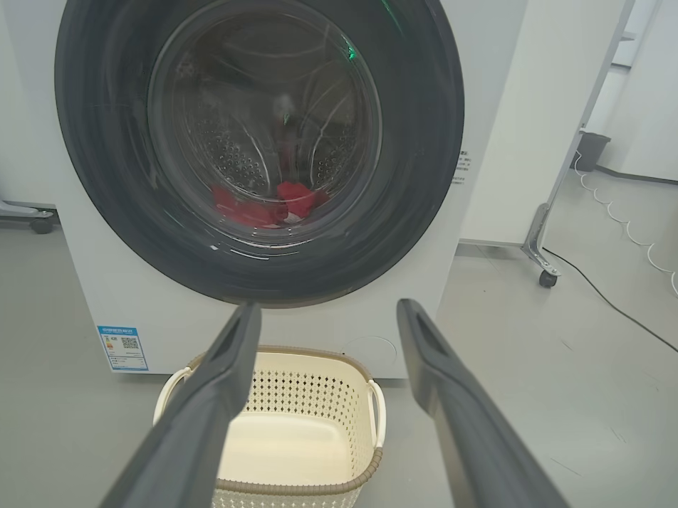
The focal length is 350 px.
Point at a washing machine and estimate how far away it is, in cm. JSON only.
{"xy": [251, 194], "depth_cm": 53.7}
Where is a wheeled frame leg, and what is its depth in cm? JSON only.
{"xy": [533, 242], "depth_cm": 116.8}
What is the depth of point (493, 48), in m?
0.380
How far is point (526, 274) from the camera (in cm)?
115.1
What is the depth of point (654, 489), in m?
0.563
